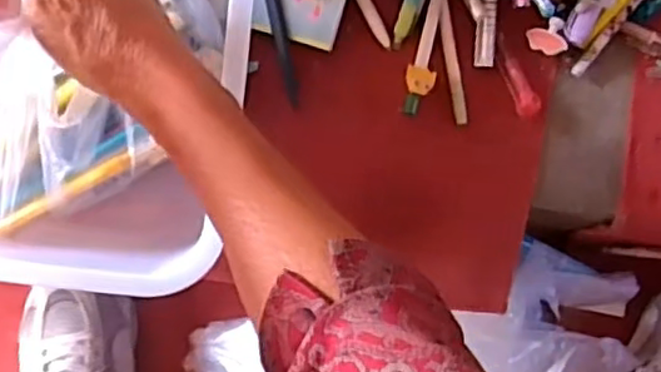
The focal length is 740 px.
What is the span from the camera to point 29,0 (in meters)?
0.36

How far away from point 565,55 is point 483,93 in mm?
59

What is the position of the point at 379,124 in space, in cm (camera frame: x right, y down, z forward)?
(3.6, -4.0, 50.6)

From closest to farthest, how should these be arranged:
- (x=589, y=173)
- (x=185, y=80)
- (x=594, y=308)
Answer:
(x=185, y=80), (x=589, y=173), (x=594, y=308)

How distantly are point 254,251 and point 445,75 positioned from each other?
22.3cm

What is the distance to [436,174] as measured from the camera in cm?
50.7

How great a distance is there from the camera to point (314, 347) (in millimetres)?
303

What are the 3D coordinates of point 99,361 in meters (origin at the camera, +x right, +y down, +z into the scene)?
(-0.188, 0.148, 0.643)

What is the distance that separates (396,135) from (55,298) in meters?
0.35

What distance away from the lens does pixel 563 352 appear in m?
0.58

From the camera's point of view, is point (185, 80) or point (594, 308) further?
point (594, 308)

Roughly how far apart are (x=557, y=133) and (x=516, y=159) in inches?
1.31

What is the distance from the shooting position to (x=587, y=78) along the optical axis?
0.48 meters

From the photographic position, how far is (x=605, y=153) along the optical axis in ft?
1.58

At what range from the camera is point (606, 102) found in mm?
485

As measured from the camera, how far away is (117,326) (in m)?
0.67

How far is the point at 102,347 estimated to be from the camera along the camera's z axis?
650 mm

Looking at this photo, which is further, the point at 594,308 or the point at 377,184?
the point at 594,308

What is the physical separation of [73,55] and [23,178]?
135 mm

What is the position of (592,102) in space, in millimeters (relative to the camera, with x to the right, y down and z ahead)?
(178, -56, 485)

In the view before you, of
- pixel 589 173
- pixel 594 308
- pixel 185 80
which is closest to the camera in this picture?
pixel 185 80

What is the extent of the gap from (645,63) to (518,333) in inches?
9.38
